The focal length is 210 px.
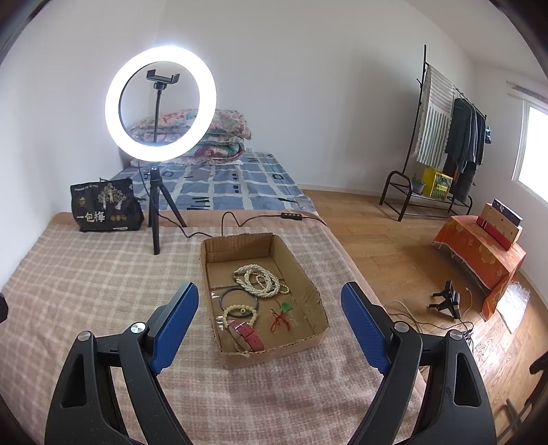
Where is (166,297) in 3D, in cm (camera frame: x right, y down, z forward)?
(-19.7, 13.4, 35.2)

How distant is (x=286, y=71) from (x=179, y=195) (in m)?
1.316

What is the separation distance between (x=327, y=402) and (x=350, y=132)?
1927 millimetres

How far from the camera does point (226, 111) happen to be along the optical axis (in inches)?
41.16

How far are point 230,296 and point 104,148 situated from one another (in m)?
1.030

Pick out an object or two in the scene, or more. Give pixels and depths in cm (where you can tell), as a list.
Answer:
- black printed bag [102, 209]: 45.9 cm
- shallow cardboard box [301, 347]: 27.3 cm
- red watch strap [246, 337]: 25.3 cm
- small tripod [155, 218]: 45.4 cm
- cream bead bracelet [239, 313]
- green pendant [281, 316]: 34.0 cm

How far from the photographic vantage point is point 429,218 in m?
1.774

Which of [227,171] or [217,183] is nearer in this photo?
[217,183]

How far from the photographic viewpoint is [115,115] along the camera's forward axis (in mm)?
320

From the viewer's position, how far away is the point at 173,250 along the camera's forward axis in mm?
473

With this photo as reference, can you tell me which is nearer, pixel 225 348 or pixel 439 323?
pixel 225 348

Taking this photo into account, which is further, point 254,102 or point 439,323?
point 254,102

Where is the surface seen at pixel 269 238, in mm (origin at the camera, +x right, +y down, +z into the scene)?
(0, 24, 475)

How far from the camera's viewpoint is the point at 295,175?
5.986ft

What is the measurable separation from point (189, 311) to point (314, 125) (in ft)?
5.914

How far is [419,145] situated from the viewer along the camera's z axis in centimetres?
138.2

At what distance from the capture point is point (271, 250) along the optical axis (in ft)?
1.588

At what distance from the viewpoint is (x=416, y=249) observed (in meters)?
1.227
